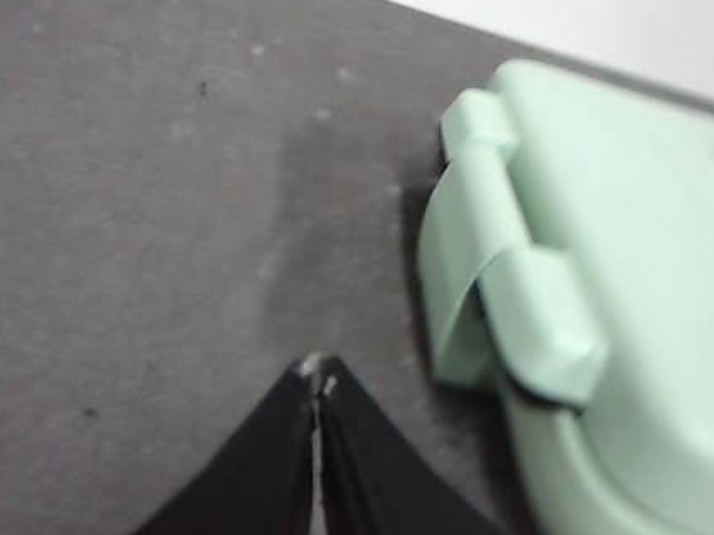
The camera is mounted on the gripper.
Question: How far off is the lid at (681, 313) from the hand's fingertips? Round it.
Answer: About 0.17m.

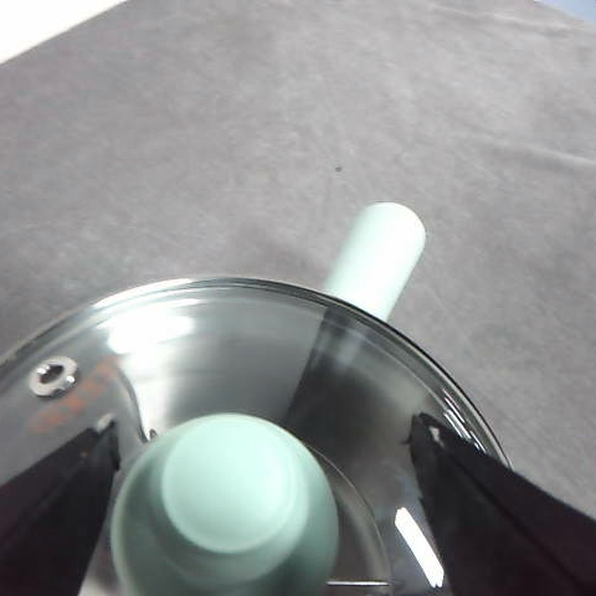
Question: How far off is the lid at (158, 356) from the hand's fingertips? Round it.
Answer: About 0.06m.

